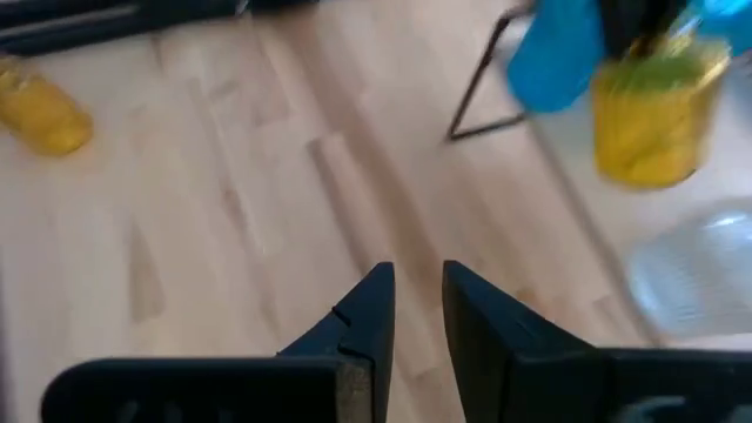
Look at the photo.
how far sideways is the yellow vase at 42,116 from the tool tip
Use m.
Just about 0.35 m to the left.

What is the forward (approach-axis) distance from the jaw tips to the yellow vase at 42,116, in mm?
Something like 285 mm.

